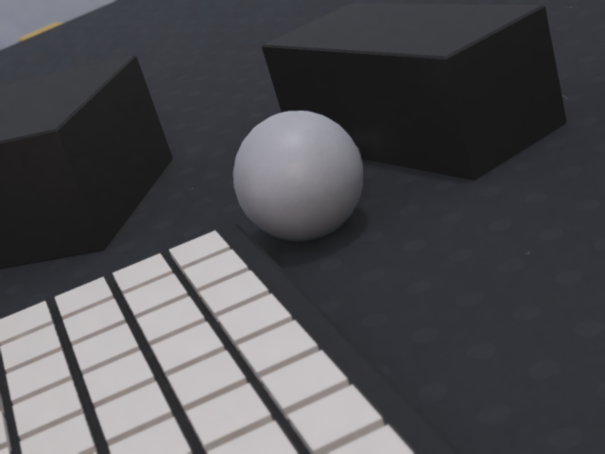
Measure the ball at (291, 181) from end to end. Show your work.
Physical size: about 4.2 cm
Edge pixels: (252, 221), (343, 129)
Size in pixels = sqrt((343 - 252)^2 + (221 - 129)^2) = 129 px
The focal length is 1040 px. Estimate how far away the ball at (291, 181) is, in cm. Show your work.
Distance = focal length * physical size / size in pixels = 1040 * 4.2 / 129 = 33.9 cm
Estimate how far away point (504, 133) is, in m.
0.356
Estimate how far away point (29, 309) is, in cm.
31.6
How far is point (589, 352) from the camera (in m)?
0.246
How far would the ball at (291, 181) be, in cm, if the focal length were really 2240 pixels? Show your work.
Distance = focal length * physical size / size in pixels = 2240 * 4.2 / 129 = 72.9 cm
